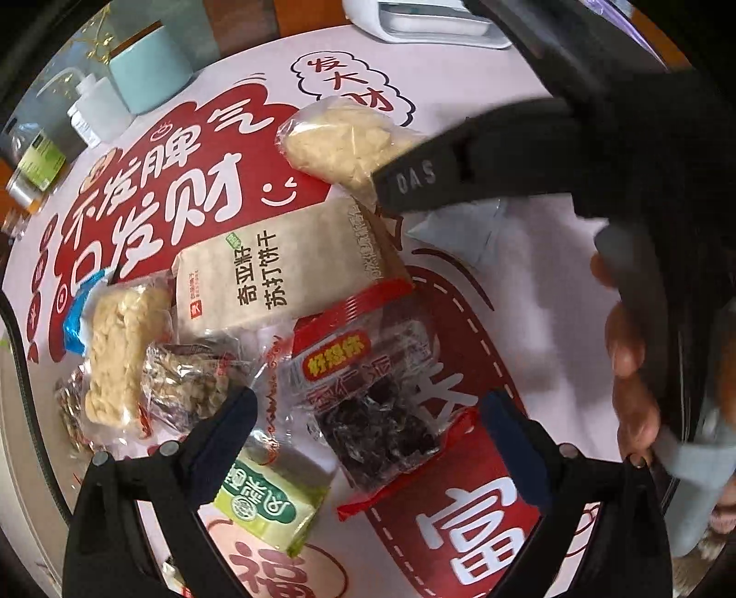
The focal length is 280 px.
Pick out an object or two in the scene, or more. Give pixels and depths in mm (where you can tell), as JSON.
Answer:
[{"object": "white bottle", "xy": [92, 111]}, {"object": "round printed mat", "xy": [552, 299], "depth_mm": 145}, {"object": "pale teal cup", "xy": [147, 74]}, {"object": "green-white pack", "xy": [272, 502], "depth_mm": 100}, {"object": "green-labelled jar", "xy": [39, 163]}, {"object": "beige cracker pack", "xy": [281, 267], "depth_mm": 138}]

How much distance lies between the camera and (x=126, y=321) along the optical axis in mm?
114

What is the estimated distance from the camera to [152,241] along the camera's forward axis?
16.4cm

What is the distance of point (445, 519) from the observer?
111mm

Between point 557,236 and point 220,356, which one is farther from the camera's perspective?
point 557,236

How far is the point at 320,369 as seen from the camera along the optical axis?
0.12m

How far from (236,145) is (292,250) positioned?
5.44 inches

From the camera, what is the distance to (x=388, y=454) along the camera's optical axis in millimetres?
103

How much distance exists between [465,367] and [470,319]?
2.5cm

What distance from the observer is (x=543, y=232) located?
15.8 centimetres

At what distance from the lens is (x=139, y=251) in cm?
16.2

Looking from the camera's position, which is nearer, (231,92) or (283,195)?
(283,195)

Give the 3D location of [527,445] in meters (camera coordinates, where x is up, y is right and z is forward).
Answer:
(-0.042, 0.050, 0.071)

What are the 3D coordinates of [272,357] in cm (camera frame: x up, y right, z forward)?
(-2.2, -4.5, 13.0)

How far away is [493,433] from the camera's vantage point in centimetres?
9.4

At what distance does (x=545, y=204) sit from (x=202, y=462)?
9.44 inches

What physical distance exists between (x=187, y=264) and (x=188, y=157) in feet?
0.45

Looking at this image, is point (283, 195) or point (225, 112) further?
point (225, 112)
